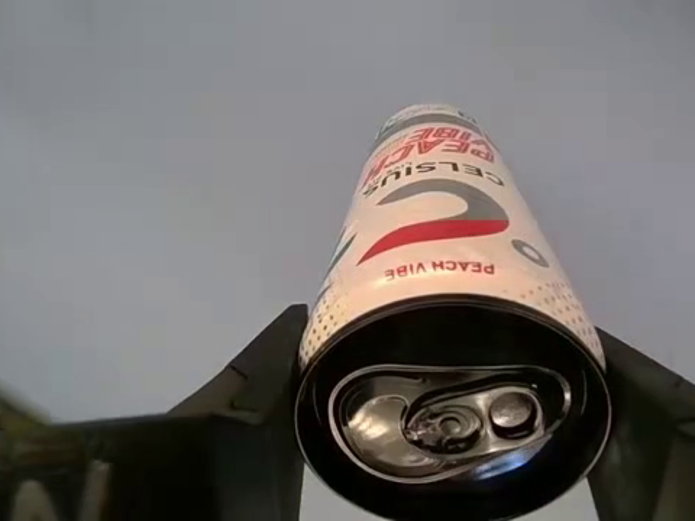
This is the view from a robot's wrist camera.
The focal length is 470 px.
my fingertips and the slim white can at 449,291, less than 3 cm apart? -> no
